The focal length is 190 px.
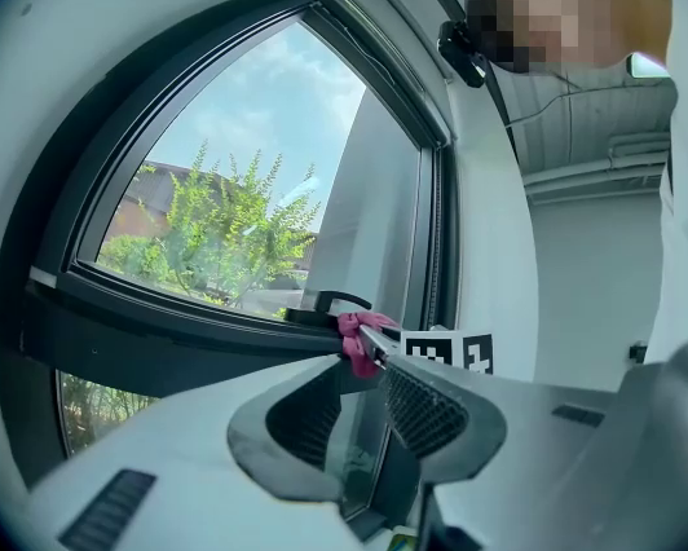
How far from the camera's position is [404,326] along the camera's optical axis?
54.4 centimetres

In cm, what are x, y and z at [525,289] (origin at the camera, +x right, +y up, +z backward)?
(46.9, -4.5, -39.0)

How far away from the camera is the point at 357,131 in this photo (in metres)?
0.458

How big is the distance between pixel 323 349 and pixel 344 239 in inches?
10.39

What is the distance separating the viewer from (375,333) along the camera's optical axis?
0.282 meters

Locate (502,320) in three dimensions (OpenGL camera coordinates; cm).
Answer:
(41.4, -12.7, -42.0)

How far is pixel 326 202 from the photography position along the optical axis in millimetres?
405

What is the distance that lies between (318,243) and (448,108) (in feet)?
3.176

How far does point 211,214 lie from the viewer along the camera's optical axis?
0.824 feet

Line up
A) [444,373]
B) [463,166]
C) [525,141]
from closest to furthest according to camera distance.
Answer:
[444,373], [463,166], [525,141]

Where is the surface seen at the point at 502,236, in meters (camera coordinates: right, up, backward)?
(0.465, 0.110, -0.463)

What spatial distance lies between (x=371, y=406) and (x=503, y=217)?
69.6 cm

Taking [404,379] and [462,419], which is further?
[404,379]

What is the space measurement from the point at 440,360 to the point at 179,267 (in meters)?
0.325

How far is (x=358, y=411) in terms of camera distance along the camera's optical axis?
0.503 metres

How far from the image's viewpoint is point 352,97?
43.4cm

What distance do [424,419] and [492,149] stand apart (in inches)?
34.01

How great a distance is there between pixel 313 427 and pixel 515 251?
2.021 feet

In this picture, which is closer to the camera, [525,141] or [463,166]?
[463,166]

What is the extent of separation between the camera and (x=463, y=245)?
55.1cm

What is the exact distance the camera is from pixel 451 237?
21.80 inches

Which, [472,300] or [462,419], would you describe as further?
[472,300]

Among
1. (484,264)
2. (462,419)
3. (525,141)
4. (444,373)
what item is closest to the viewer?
(462,419)
